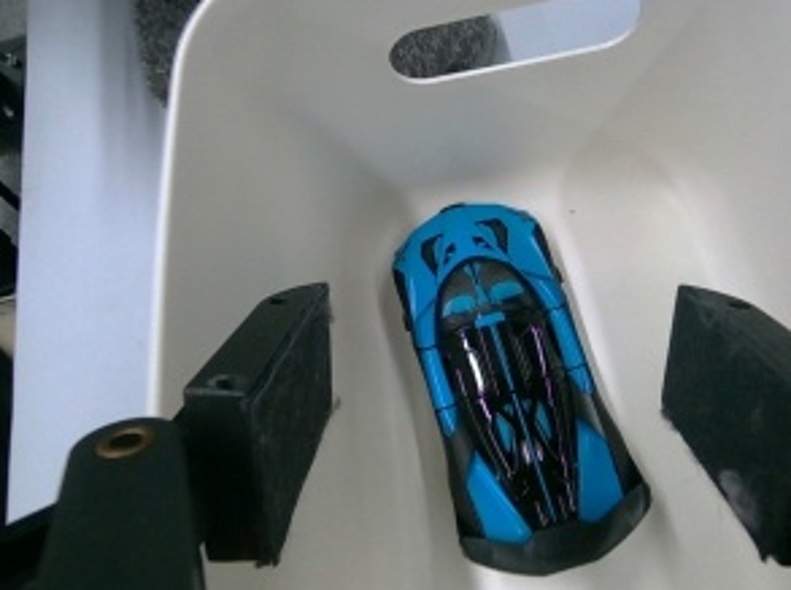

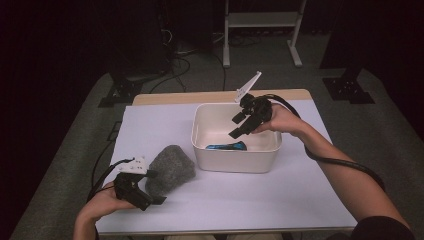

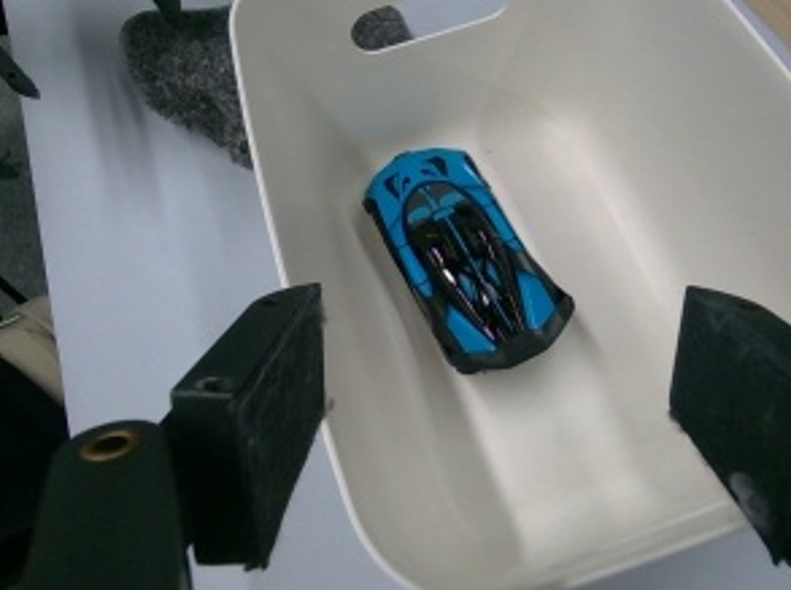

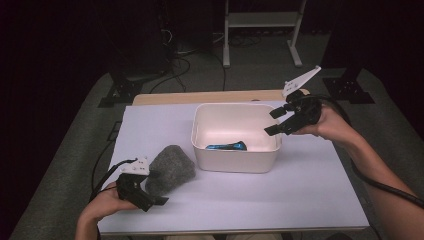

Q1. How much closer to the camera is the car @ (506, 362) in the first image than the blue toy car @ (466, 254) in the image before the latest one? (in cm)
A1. 8.3 centimeters.

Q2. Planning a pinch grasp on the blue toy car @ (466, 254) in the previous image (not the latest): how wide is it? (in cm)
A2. About 6.3 centimeters.

